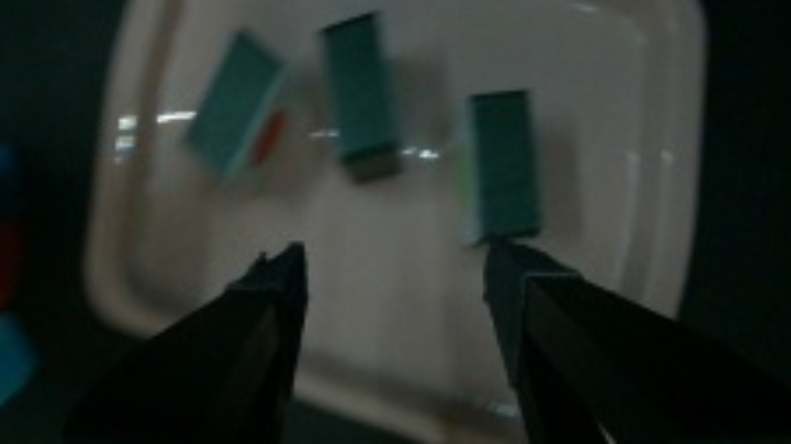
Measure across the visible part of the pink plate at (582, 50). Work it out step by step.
True size ≈ 26.5 cm
Edge pixels: (108, 77), (688, 251)
Size in pixels = √((688 − 108)² + (251 − 77)²) = 606 px
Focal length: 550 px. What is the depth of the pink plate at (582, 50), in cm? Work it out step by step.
Distance = focal length × true size ÷ size in pixels = 550 × 26.5 ÷ 606 = 24.1 cm
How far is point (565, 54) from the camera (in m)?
0.243
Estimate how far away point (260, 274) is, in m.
0.124
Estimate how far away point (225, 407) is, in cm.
8.5
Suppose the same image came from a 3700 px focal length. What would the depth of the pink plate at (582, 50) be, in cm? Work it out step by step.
Distance = focal length × true size ÷ size in pixels = 3700 × 26.5 ÷ 606 = 161.8 cm
